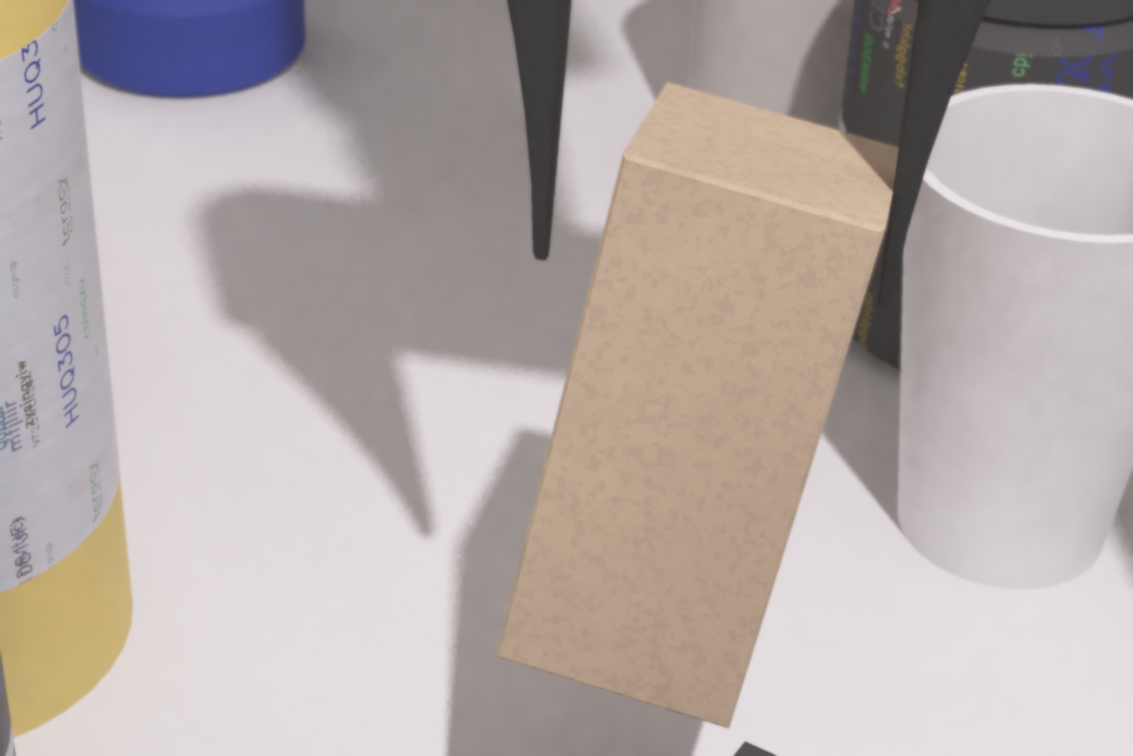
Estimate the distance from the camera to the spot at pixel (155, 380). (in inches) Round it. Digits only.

23

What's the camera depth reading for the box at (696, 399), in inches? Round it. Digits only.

15

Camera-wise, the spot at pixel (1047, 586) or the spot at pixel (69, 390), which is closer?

spot at pixel (69, 390)

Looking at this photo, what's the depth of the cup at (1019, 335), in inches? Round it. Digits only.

18

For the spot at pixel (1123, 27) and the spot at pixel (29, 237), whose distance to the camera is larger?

spot at pixel (1123, 27)

